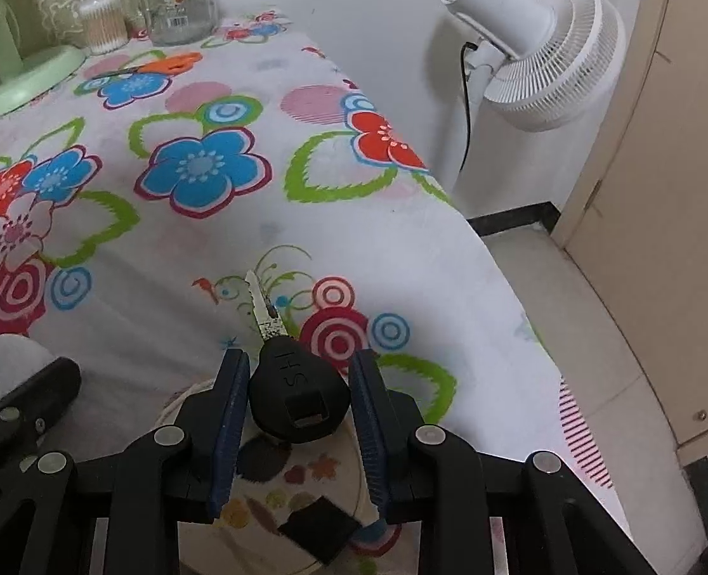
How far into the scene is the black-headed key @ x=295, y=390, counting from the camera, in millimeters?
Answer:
112 mm
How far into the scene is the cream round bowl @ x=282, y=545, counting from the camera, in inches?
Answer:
3.8 in
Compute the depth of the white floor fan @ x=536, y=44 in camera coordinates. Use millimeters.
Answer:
438 mm
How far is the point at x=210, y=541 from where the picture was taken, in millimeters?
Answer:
95 mm
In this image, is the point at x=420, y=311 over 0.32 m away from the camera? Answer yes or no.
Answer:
No
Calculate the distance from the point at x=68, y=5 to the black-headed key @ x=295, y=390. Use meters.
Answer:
0.598 m
